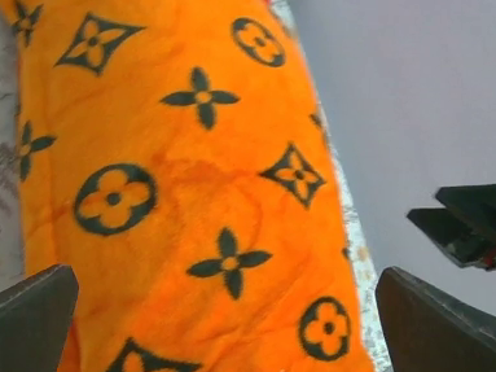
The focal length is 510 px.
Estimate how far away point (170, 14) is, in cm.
42.0
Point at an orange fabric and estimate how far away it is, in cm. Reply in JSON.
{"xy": [179, 182], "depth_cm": 37.2}
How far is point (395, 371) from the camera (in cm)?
13.4
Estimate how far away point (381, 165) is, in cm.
92.4
